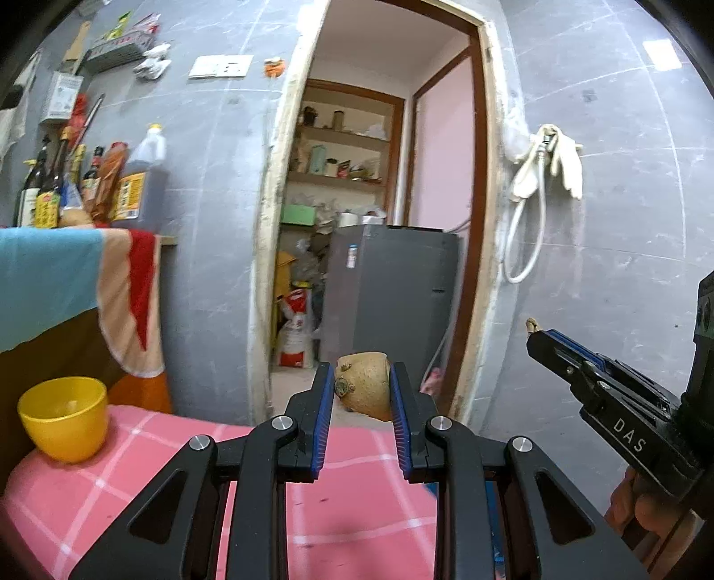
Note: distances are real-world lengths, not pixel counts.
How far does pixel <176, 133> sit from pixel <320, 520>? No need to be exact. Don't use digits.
Eighty-two centimetres.
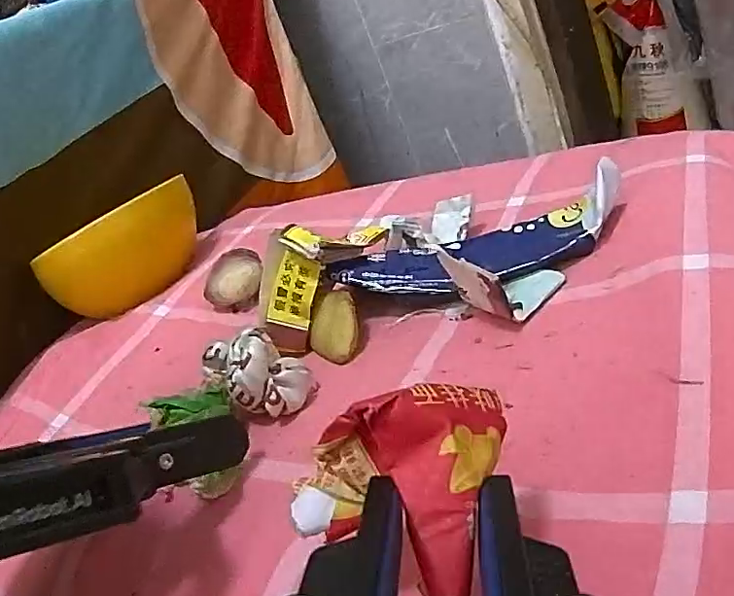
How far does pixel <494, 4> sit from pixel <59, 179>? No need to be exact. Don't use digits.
Fifty-three centimetres.
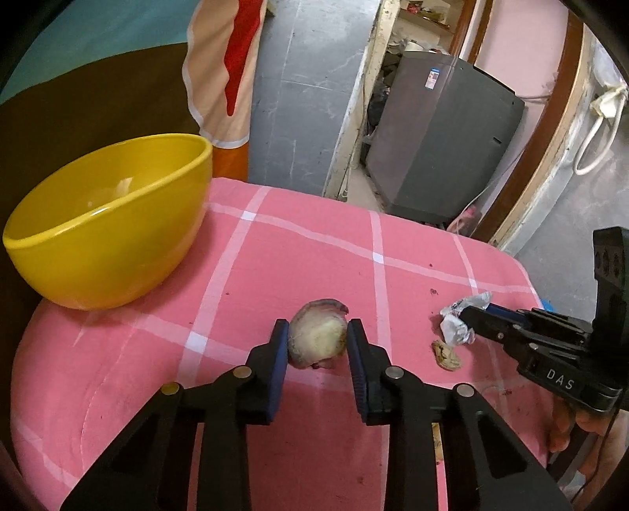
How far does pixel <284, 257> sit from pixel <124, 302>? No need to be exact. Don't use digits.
Ten centimetres.
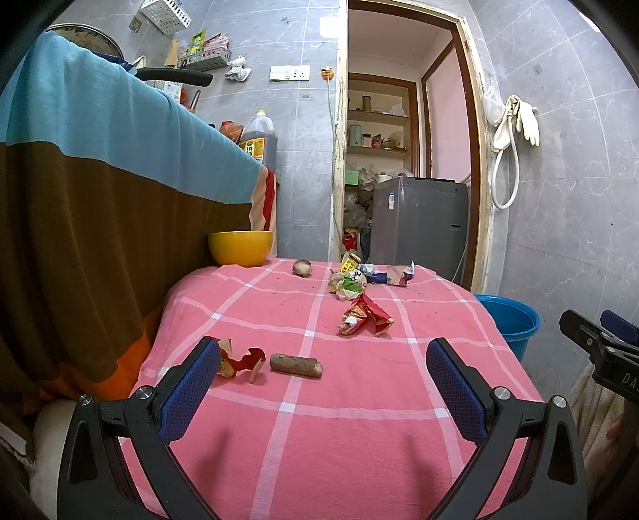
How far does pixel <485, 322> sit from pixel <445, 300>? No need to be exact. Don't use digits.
Seven centimetres.
